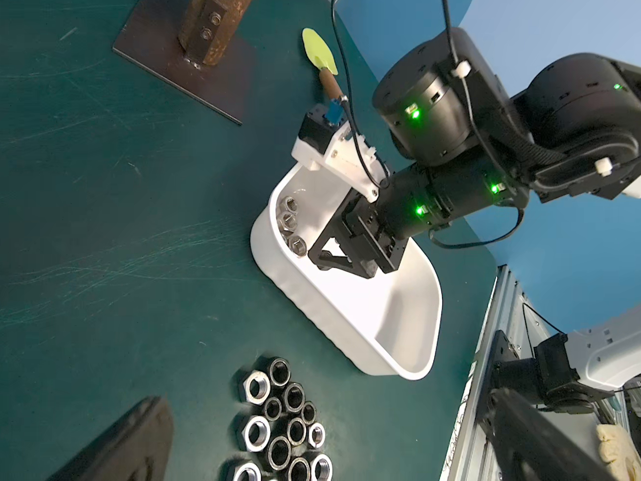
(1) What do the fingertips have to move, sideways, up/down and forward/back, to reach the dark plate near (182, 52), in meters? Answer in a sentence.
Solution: Go 0.162 m to the left, 0.068 m up and 0.328 m forward.
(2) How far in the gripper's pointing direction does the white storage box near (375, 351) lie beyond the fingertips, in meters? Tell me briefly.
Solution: 0.161 m in the pointing direction.
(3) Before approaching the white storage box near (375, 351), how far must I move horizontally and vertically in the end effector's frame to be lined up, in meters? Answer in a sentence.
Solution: It's 0.041 m to the right and 0.167 m down in the gripper's frame.
